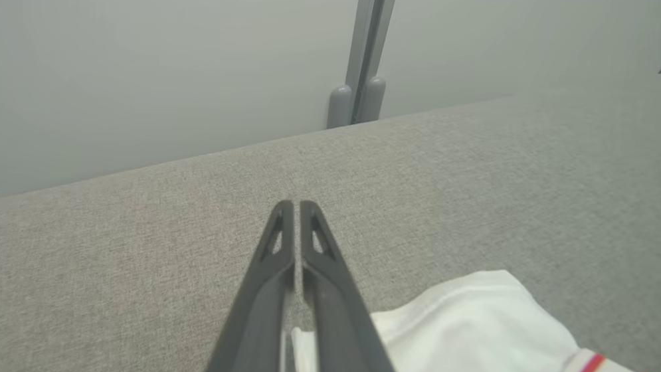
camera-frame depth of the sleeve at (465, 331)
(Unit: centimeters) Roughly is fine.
It's roughly 14 centimeters from the lens.
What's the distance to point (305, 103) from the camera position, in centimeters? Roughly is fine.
It's about 56 centimeters away.
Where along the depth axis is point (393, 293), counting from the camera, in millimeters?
167 millimeters or so.
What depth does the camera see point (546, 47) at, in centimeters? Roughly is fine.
Its depth is about 71 centimeters.
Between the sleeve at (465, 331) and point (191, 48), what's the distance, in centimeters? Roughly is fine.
Around 44 centimeters, point to point.
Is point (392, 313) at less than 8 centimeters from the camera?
no
